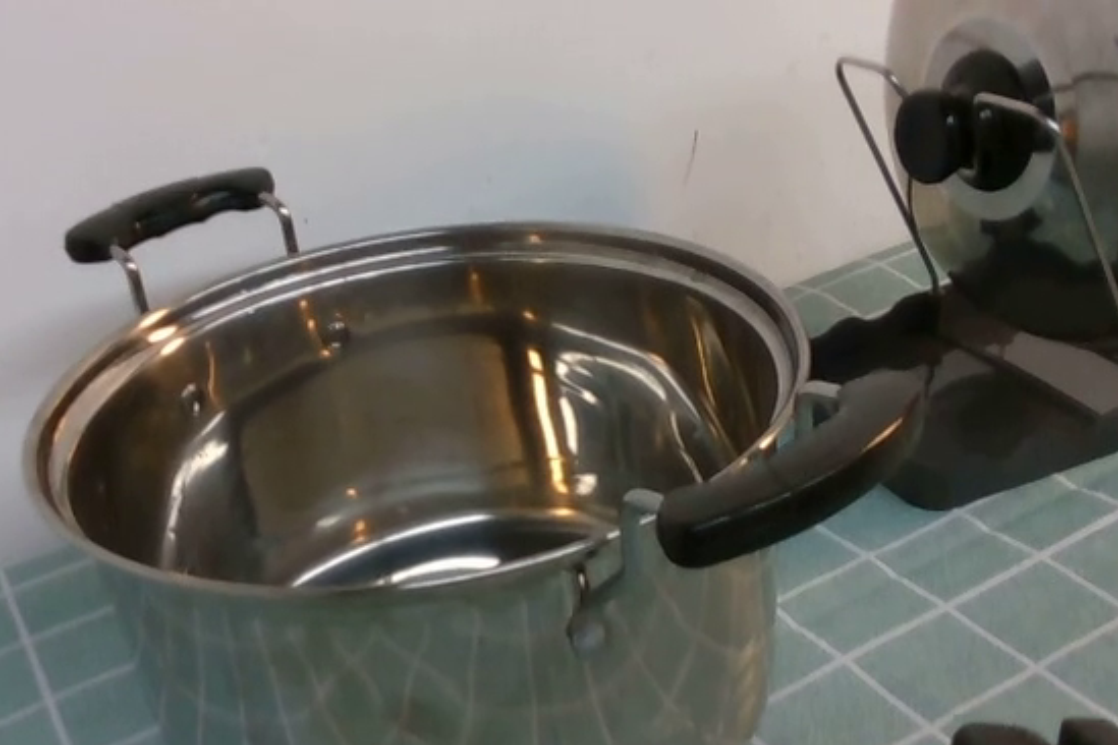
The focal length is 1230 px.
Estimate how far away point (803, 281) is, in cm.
72.2
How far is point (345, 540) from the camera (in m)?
0.502
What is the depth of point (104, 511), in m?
0.380
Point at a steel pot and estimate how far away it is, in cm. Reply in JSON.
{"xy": [428, 505], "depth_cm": 51.1}
